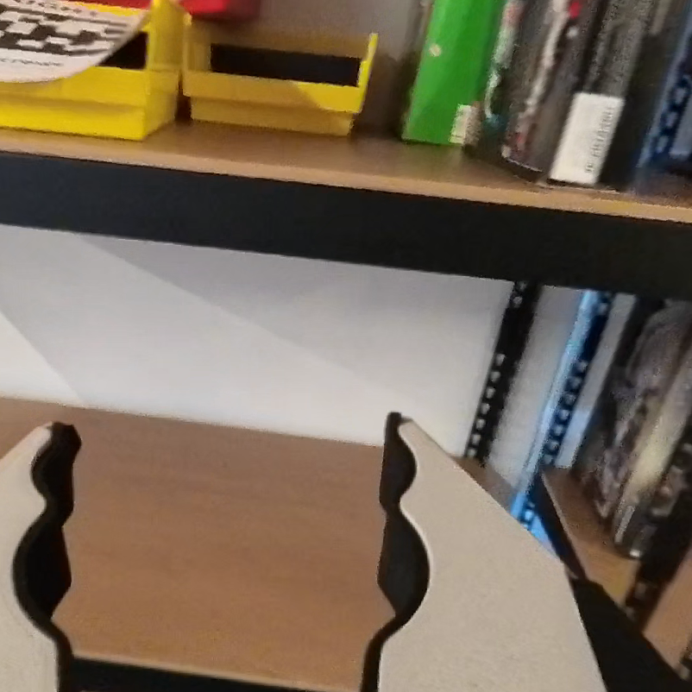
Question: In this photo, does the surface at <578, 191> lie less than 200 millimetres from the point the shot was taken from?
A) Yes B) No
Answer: B

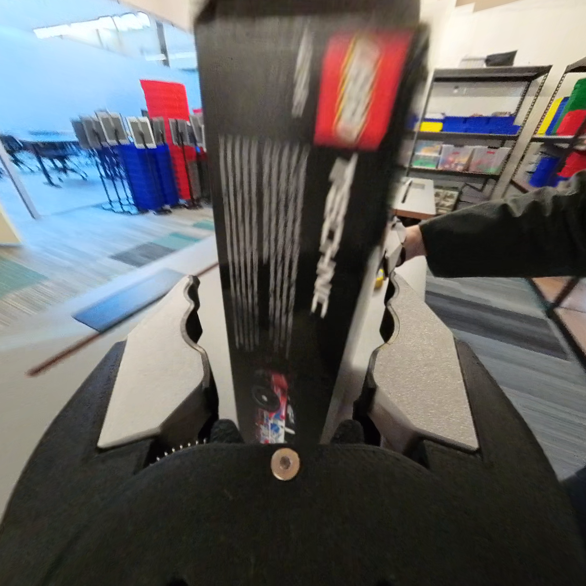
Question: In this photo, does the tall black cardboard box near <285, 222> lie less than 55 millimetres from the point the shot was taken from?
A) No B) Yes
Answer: A

